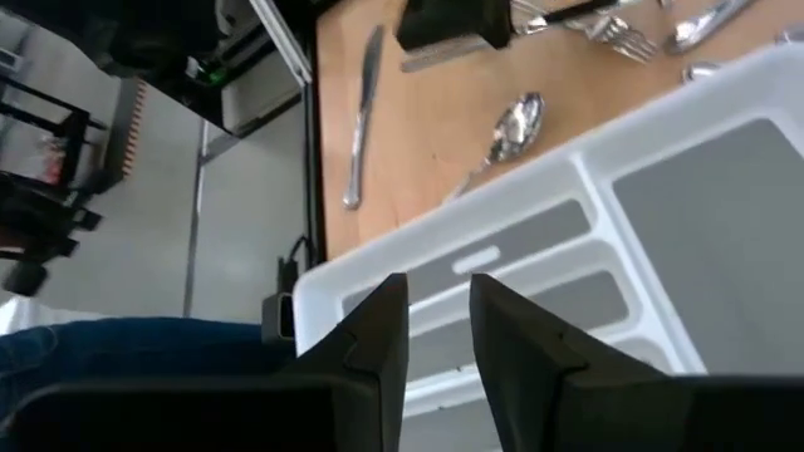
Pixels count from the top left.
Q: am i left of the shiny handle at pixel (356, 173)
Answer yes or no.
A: no
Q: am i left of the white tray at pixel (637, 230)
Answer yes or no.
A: yes
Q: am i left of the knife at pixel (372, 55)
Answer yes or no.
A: no
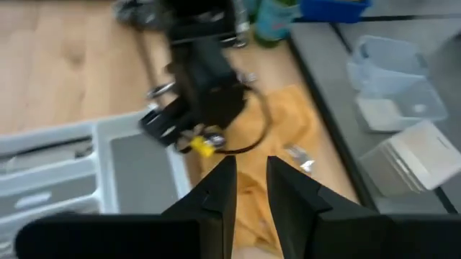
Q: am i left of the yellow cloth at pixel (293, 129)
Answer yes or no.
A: yes
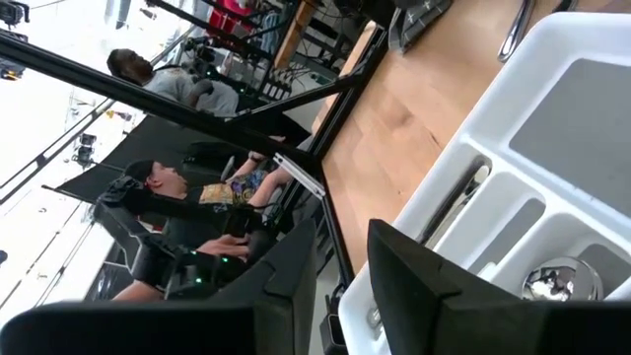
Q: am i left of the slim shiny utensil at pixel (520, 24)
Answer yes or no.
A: yes
